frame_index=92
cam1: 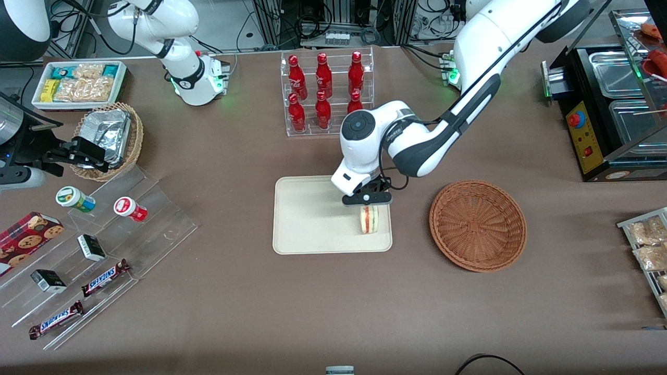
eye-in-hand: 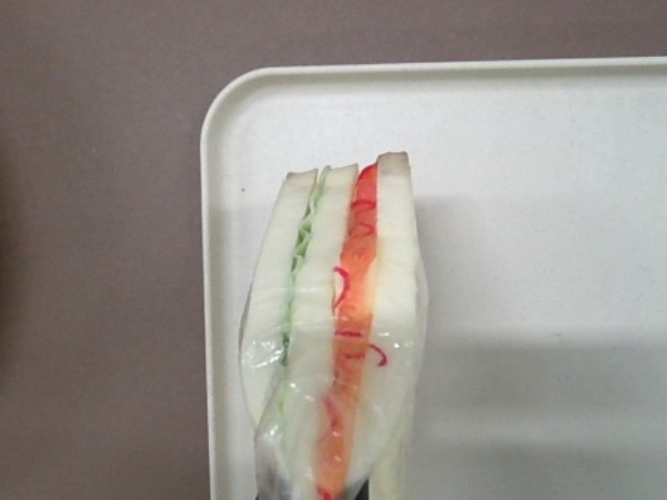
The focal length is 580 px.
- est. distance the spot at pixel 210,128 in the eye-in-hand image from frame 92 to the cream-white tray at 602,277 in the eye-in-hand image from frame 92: 18.9 cm
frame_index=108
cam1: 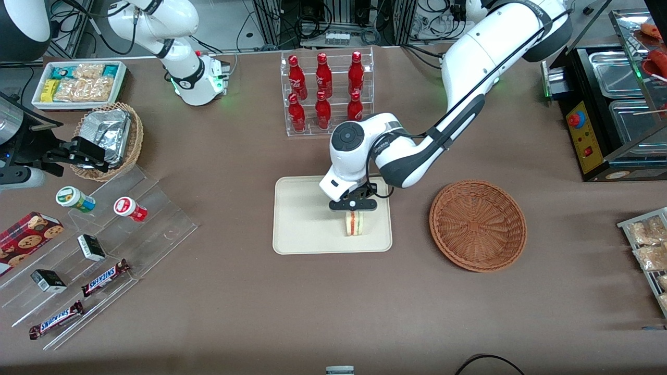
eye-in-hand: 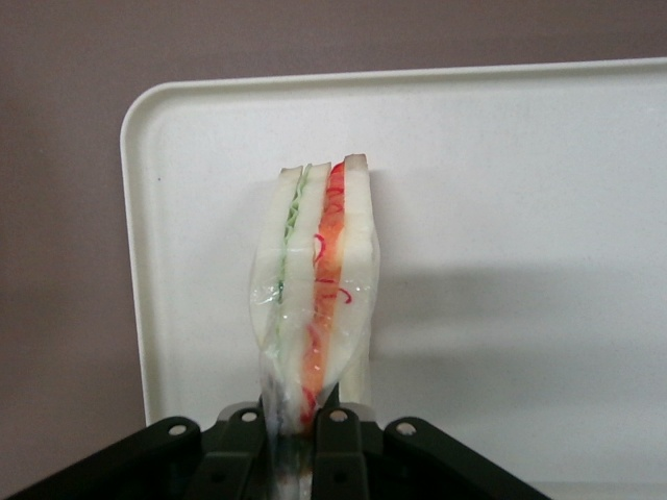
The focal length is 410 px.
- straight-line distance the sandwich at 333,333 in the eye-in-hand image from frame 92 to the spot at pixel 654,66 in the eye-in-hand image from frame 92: 19.1 cm
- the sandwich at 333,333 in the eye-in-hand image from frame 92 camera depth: 15.0 cm
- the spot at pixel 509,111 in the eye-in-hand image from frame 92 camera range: 25.9 cm
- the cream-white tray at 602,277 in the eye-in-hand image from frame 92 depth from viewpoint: 25.3 cm
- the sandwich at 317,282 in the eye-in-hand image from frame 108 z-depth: 15.3 cm
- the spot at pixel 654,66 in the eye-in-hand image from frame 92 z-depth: 24.2 cm
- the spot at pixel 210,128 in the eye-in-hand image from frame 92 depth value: 27.1 cm
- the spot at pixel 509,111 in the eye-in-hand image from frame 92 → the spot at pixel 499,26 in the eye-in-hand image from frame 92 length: 3.8 cm
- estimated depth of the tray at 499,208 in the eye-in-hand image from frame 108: 23.5 cm
